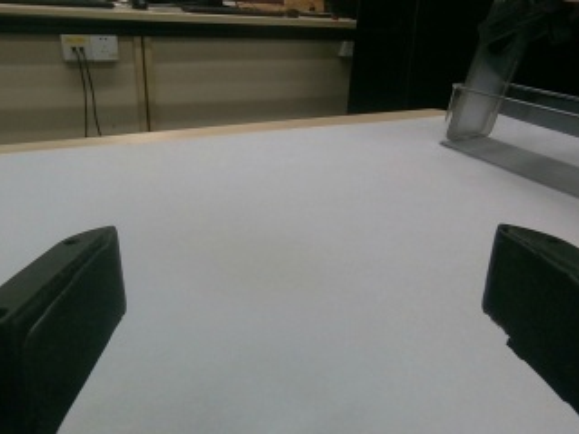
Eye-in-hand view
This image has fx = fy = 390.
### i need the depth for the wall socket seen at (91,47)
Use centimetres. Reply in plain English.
The distance from the camera to the wall socket seen at (91,47) is 122.7 centimeters.

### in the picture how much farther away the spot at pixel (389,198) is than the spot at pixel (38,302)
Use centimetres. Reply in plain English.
Seen from the camera, the spot at pixel (389,198) lies further off than the spot at pixel (38,302) by about 29.7 centimeters.

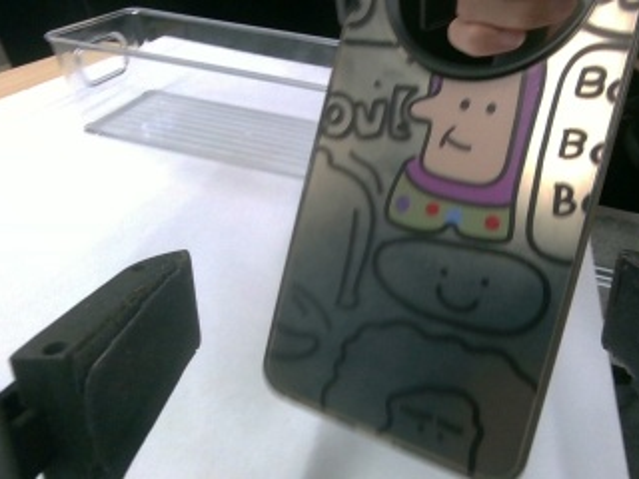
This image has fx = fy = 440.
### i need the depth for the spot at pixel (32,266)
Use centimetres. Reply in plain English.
The distance from the camera to the spot at pixel (32,266) is 25.0 centimeters.

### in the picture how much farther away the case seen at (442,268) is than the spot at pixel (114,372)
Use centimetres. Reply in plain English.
Seen from the camera, the case seen at (442,268) lies further off than the spot at pixel (114,372) by about 2.1 centimeters.

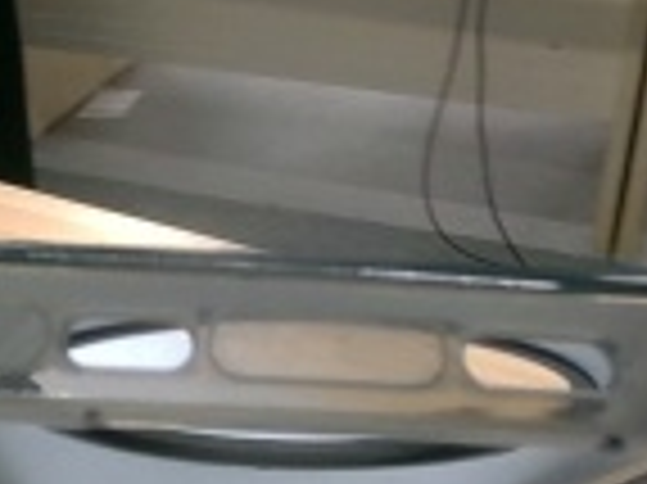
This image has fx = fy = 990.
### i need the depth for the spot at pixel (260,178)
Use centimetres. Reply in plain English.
The distance from the camera to the spot at pixel (260,178) is 191.2 centimeters.

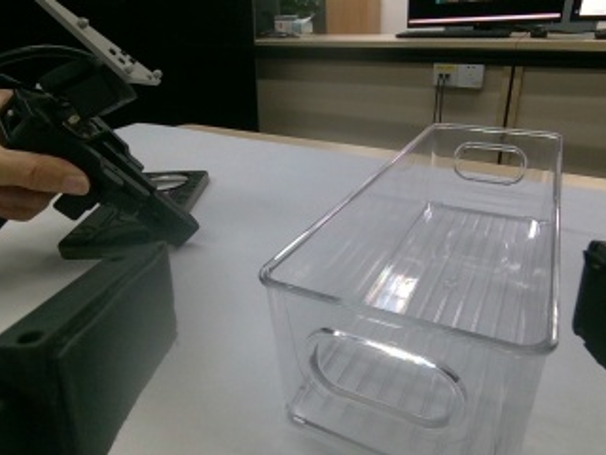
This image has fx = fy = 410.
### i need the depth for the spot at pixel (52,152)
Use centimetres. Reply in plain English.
The distance from the camera to the spot at pixel (52,152) is 26.8 centimeters.

